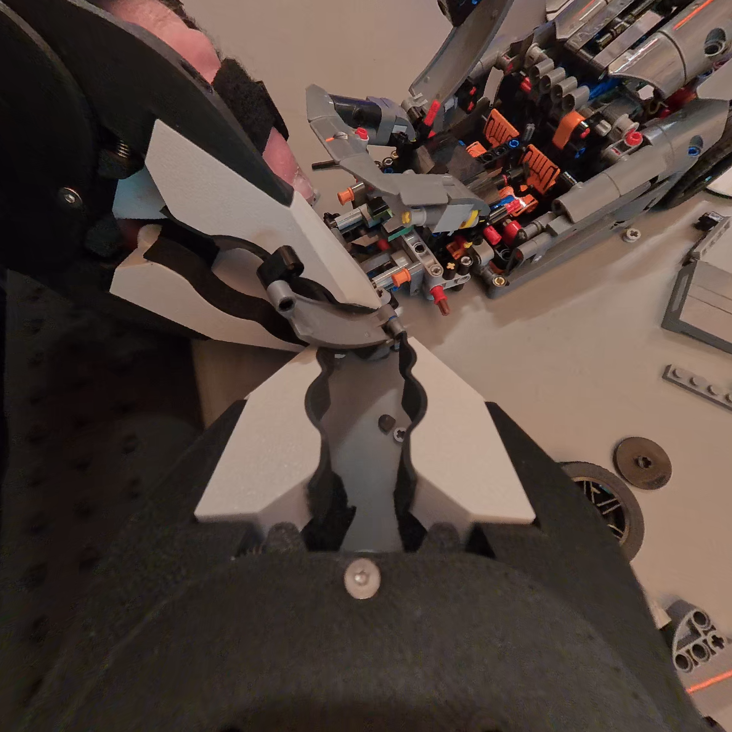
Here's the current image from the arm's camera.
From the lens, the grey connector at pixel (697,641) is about 11.9 cm away.
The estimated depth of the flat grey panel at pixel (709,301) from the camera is 16.0 cm.
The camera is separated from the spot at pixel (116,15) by 9.5 cm.
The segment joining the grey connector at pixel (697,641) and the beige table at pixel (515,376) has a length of 12.1 cm.
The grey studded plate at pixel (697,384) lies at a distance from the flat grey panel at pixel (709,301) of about 4.6 cm.
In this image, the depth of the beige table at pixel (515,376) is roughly 16.6 cm.
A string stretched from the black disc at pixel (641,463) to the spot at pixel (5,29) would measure 25.6 cm.
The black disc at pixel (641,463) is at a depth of 14.6 cm.
